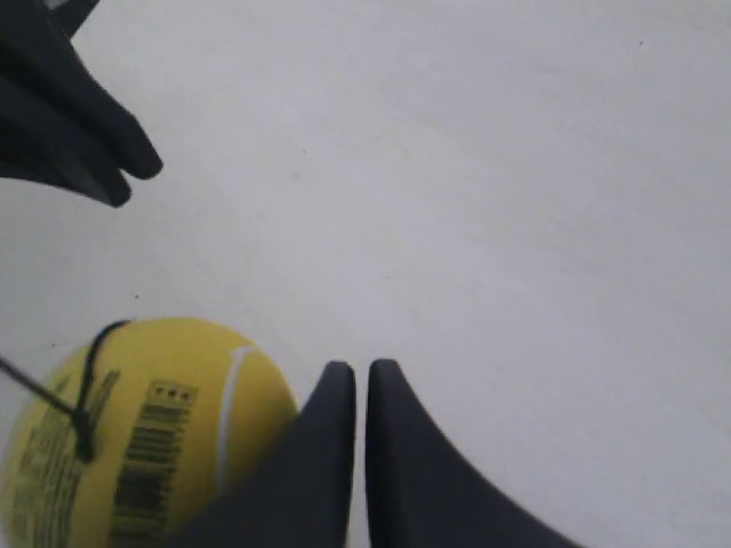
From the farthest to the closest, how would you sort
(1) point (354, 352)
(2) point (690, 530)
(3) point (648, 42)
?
(3) point (648, 42) > (1) point (354, 352) > (2) point (690, 530)

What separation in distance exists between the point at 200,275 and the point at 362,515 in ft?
0.568

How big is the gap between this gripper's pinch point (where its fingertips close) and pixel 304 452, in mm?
41

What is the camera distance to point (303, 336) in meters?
0.300

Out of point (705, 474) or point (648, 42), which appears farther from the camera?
point (648, 42)

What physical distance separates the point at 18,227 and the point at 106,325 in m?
0.139

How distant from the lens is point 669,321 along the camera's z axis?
0.262 metres

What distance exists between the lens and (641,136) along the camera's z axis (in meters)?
0.337

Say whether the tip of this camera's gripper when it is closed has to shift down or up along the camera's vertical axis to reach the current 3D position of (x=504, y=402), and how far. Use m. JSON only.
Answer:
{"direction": "down", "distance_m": 0.036}

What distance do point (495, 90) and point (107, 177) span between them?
0.291 m

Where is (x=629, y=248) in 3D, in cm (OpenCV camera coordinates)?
(13.6, -0.2, 29.1)

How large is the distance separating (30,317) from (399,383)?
0.331 m

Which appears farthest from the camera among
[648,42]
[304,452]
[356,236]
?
[648,42]

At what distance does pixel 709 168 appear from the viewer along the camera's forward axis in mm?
311

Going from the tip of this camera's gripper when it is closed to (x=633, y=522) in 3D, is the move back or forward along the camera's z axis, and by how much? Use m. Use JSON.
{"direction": "forward", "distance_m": 0.095}

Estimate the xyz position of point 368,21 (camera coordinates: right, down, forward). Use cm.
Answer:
(0.4, -19.9, 48.8)

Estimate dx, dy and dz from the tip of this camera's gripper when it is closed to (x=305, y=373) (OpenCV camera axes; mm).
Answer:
(-29, 30, 166)

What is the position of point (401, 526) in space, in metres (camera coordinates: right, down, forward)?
(0.004, 0.030, 0.063)

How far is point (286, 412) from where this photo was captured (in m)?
0.118

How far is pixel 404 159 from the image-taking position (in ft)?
1.214

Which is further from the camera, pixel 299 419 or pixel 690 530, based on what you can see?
pixel 690 530

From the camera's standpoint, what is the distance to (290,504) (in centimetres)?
6.7

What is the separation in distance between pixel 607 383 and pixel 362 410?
7.26 inches

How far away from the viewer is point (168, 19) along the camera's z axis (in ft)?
1.880

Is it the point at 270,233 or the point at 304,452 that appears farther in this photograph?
the point at 270,233

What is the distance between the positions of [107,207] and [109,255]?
0.048m

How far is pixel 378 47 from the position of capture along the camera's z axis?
1.506 feet
